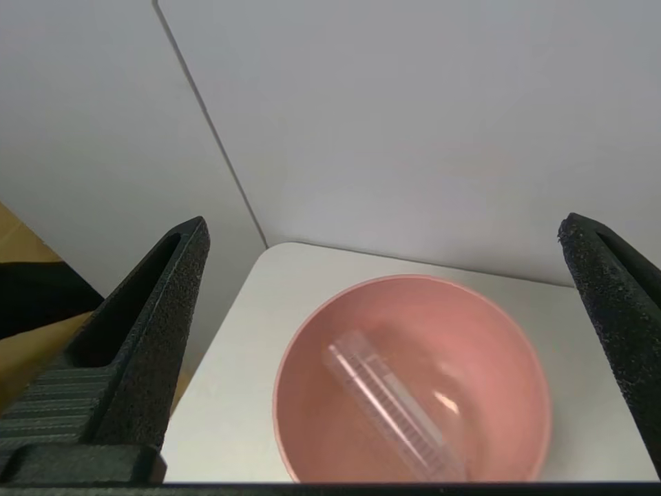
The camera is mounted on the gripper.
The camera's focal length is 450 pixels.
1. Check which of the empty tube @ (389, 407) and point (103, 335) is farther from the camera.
Depth comparison of the empty tube @ (389, 407) and point (103, 335): the farther is the empty tube @ (389, 407).
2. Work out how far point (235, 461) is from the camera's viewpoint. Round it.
The distance from the camera to point (235, 461) is 13 inches.
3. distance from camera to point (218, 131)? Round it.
Measured from the camera, point (218, 131) is 13 inches away.
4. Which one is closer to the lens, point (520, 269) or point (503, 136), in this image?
Measured from the camera, the closer of point (520, 269) and point (503, 136) is point (503, 136).
